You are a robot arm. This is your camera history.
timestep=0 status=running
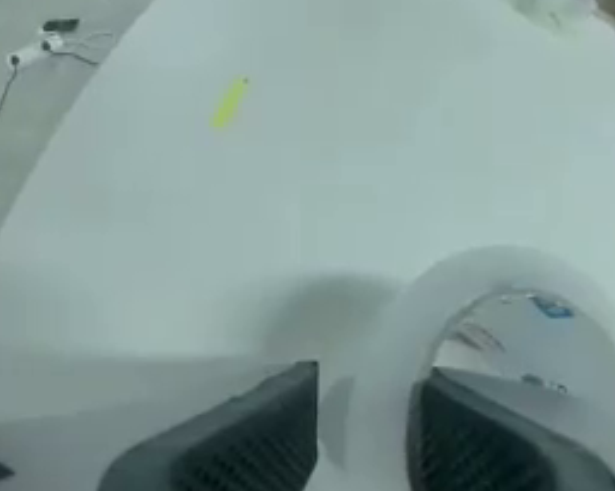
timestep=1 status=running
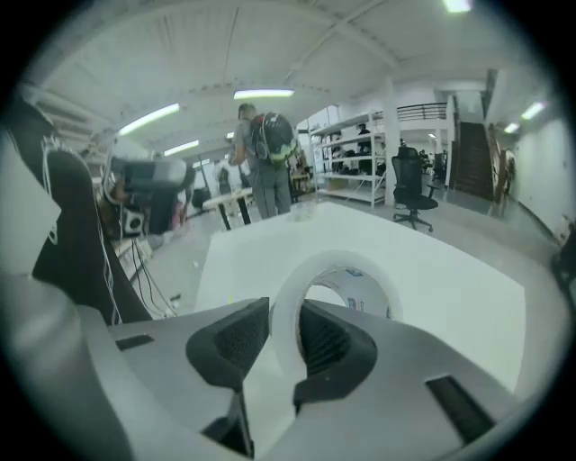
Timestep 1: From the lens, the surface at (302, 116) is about 342.8 cm away.
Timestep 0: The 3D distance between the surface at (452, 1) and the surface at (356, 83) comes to 17.4 cm.
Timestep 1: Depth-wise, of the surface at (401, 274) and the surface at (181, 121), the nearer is the surface at (401, 274).
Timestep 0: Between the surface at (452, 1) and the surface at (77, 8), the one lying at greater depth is the surface at (77, 8).
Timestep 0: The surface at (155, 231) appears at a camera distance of 15.2 cm.
